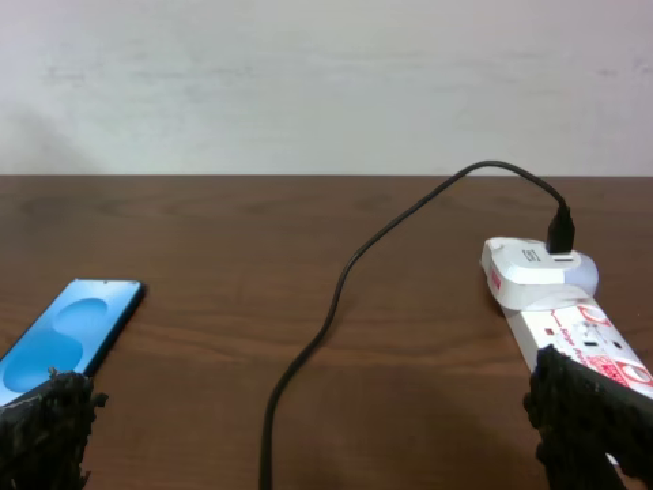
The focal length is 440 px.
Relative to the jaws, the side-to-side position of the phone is 17.8 cm left.
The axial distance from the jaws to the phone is 21.2 cm.
